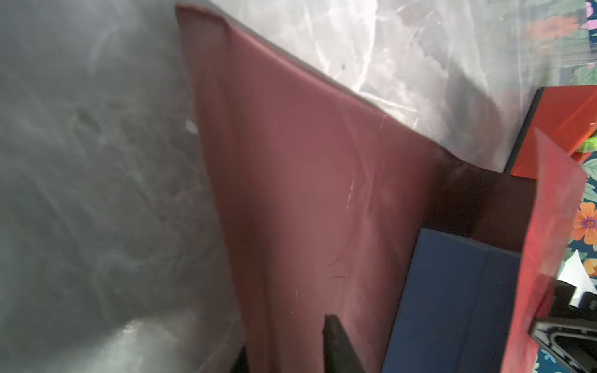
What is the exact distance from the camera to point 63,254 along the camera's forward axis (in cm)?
8.3

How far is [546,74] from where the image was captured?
411mm

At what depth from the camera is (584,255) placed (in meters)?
0.623

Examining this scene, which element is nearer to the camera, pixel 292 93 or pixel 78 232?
pixel 78 232

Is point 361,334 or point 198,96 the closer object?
point 198,96

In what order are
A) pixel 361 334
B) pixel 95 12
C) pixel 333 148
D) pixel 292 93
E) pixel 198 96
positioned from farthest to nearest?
pixel 361 334
pixel 333 148
pixel 292 93
pixel 198 96
pixel 95 12

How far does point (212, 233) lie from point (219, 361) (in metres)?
0.059

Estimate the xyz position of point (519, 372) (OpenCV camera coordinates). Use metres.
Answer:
(0.169, 0.132, 0.206)

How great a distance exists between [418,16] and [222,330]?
0.678ft

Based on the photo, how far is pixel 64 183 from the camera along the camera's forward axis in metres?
0.080

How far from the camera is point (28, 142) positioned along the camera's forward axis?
7.3cm

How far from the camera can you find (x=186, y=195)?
102 mm

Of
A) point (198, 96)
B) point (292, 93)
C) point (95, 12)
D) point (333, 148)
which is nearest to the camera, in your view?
point (95, 12)

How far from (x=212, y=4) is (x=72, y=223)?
81 mm

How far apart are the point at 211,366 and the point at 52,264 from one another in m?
0.076

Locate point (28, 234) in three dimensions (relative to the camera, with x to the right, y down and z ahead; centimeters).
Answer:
(-7.6, 1.2, 7.7)

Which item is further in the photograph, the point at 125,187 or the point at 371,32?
the point at 371,32

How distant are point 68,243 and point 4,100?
0.131ft

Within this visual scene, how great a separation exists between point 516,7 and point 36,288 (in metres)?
0.424

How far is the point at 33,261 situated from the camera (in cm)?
7.9

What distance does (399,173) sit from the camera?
0.185 metres

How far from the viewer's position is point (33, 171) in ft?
0.246

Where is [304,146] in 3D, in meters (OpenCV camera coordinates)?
(0.003, -0.018, 0.127)
